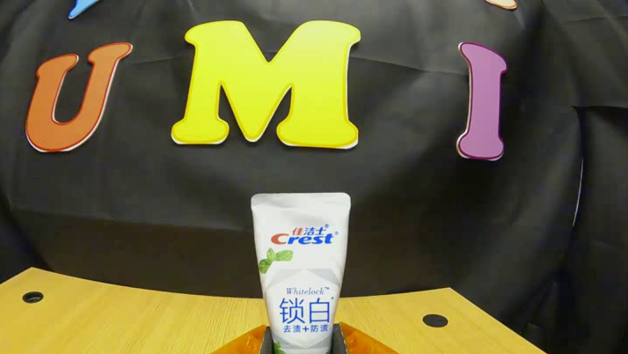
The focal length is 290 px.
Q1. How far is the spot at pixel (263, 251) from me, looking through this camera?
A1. The estimated depth of the spot at pixel (263, 251) from the camera is 4.4 inches.

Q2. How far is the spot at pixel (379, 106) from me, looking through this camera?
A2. The estimated depth of the spot at pixel (379, 106) from the camera is 19.8 inches.

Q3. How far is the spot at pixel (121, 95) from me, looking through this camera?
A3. The estimated depth of the spot at pixel (121, 95) from the camera is 17.3 inches.

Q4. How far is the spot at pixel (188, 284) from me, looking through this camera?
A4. The estimated depth of the spot at pixel (188, 284) from the camera is 18.1 inches.

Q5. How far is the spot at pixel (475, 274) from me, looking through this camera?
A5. The estimated depth of the spot at pixel (475, 274) from the camera is 20.8 inches.

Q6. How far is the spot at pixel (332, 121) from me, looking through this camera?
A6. The estimated depth of the spot at pixel (332, 121) from the camera is 19.3 inches.

